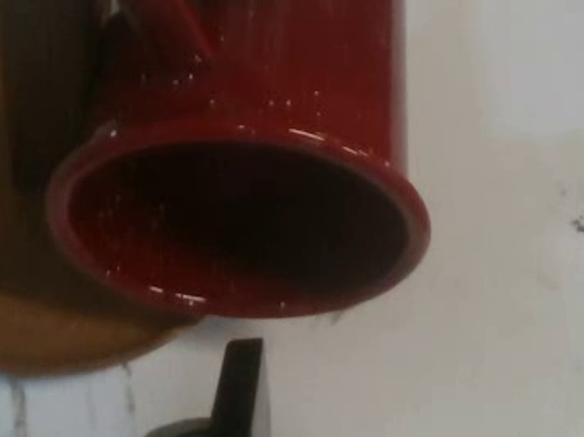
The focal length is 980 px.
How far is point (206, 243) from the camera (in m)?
0.297
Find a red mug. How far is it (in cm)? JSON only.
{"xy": [234, 186], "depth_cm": 30.9}
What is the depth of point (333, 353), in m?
0.327
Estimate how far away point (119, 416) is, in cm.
30.3
